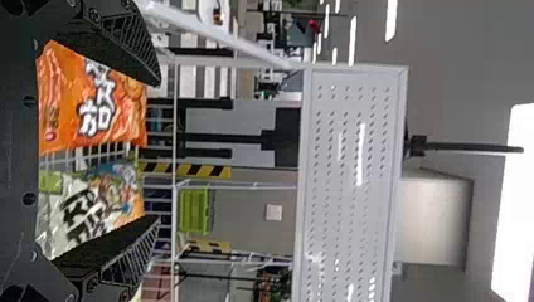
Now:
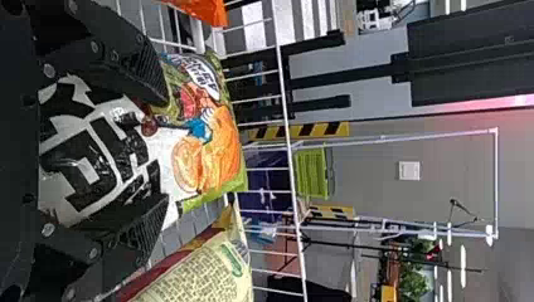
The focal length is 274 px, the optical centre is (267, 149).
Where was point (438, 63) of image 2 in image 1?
[291, 142]
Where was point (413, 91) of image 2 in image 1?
[276, 156]
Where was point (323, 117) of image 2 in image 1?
[209, 162]
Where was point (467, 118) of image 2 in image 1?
hidden
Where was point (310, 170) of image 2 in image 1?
[193, 207]
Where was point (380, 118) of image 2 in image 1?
[257, 168]
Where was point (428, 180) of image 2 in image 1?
[287, 221]
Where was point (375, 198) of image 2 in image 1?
[247, 234]
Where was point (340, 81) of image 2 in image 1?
[224, 141]
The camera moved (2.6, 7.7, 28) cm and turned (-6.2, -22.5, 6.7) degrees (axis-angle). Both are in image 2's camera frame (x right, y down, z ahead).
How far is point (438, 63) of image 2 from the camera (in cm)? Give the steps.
Match in image 1: (291, 142)
Lens distortion: small
Corrected for the turn = (291, 142) rotated by (6.2, 22.5, -6.7) degrees = (407, 99)
Disparity in y = 99 - 63 = 36 px
Pixels from centre = 99 - 149 = -50 px
Depth = (focal length * move down - pixels from centre * move ahead) / disparity = (274 * 7.7 - (-50) * 28) / 36 = (2109.8 - (-1400)) / 36 = 3509.8 / 36 = 97.5 cm
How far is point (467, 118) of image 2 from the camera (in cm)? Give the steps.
Match in image 1: hidden, so can't triangulate
Estimated depth ≈ 160.4 cm
